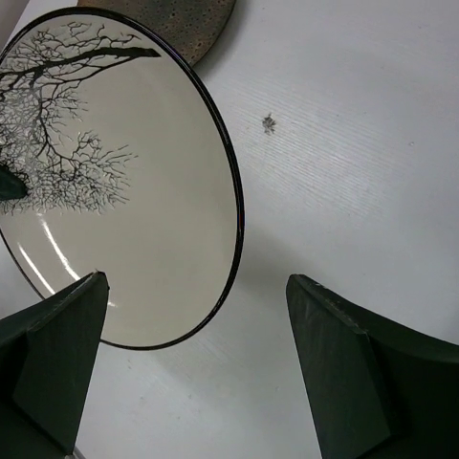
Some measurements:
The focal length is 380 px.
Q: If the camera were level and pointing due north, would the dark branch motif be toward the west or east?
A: West.
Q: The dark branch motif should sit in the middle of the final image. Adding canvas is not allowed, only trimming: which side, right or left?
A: Right.
